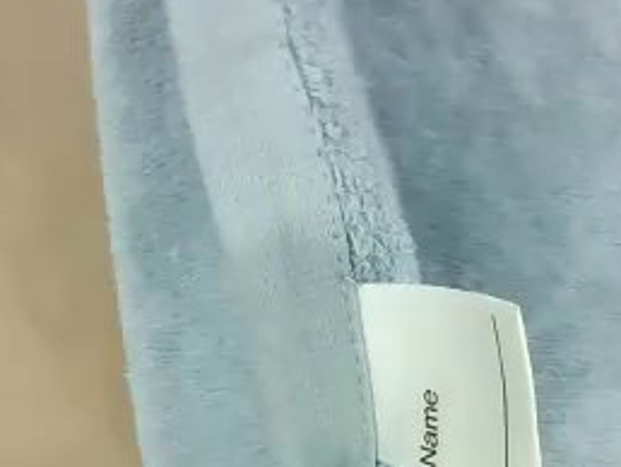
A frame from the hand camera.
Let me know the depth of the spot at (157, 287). Approximately 23.7 cm.
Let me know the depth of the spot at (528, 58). Approximately 22.5 cm.
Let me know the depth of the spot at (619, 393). Approximately 23.5 cm.
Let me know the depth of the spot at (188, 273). Approximately 23.3 cm.
